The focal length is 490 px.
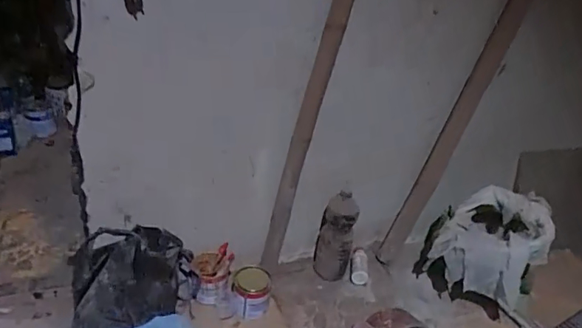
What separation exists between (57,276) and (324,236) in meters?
0.767

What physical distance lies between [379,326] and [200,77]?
829mm

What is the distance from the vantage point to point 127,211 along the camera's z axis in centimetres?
140.2

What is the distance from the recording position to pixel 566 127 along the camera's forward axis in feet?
5.514

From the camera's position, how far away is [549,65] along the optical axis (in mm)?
1523

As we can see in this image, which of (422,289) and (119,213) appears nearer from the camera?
(119,213)

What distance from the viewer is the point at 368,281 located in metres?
1.505

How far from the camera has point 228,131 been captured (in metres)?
1.296

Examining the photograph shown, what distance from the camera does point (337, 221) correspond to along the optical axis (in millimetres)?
1432

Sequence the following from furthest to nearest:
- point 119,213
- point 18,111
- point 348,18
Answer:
1. point 18,111
2. point 119,213
3. point 348,18

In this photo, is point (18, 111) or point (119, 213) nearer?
point (119, 213)

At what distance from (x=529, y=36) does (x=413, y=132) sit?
1.418 feet

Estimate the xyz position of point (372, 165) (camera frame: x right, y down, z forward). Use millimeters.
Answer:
(248, 3, 1483)

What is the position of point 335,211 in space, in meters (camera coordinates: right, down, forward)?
(0.130, 0.138, 1.419)

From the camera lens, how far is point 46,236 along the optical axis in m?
1.562

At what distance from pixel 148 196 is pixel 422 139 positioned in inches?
32.46

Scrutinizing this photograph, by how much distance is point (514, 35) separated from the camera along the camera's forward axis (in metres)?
1.404

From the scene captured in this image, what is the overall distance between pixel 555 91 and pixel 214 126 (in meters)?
1.113

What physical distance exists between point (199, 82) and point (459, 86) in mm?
783

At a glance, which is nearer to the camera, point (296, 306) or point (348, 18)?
point (348, 18)

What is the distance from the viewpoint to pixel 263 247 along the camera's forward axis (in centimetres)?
151.2

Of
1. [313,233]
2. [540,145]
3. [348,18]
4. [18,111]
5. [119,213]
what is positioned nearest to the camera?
[348,18]

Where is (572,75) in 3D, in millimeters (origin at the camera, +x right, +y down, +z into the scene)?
(899, -282, 1562)
